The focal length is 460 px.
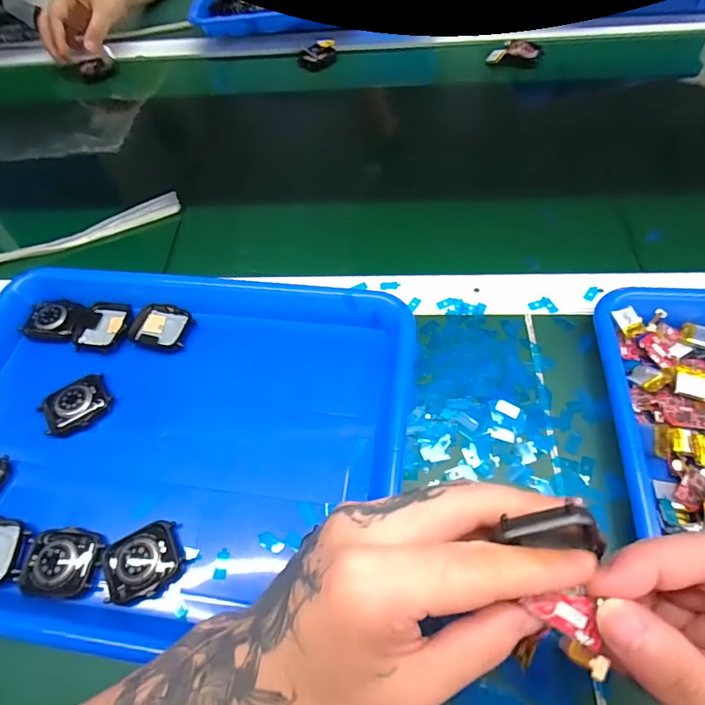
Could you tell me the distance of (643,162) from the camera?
5.602 feet

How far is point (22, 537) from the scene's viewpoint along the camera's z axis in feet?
0.94

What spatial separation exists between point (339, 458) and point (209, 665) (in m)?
0.15

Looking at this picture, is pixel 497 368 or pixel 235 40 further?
pixel 235 40

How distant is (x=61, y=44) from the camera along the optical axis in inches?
22.78

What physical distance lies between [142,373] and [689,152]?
197.2 cm

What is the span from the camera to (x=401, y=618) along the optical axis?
14.5 centimetres

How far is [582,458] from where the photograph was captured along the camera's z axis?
305 mm

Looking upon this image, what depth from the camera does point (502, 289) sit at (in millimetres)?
378

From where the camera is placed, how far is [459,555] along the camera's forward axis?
0.15 meters

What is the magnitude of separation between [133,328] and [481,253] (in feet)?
1.05

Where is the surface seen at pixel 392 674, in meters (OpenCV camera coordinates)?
(0.014, 0.109, 0.157)

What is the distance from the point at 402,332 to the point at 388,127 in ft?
2.89

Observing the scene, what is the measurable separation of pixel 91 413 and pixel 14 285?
13.4 cm

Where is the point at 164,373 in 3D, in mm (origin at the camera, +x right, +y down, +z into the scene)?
(-144, 16, 355)

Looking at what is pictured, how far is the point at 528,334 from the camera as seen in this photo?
1.168 feet

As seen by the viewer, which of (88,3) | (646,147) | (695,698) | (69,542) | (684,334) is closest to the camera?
(695,698)

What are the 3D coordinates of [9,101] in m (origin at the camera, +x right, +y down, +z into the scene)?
(-0.524, -0.385, 0.707)

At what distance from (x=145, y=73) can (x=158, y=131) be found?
0.42 m

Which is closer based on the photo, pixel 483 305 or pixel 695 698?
pixel 695 698

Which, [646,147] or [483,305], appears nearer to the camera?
[483,305]

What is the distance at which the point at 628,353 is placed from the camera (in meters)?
0.33

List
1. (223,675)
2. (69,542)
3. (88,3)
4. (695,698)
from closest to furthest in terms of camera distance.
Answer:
(695,698) → (223,675) → (69,542) → (88,3)
